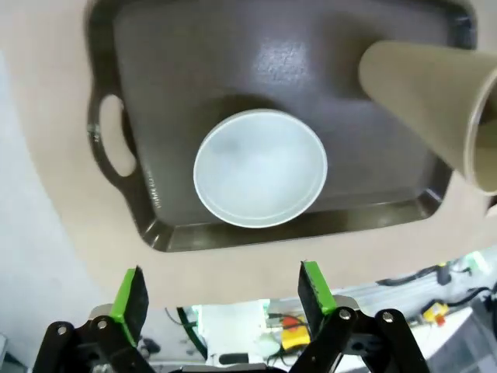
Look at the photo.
Moving the tan-brown cup which way, left or right, would make it more off-centre in the picture?
right
A puck slides from the tan-brown cup horizontally toward the left border of the image. Will it go over the image's central vertical line?
yes
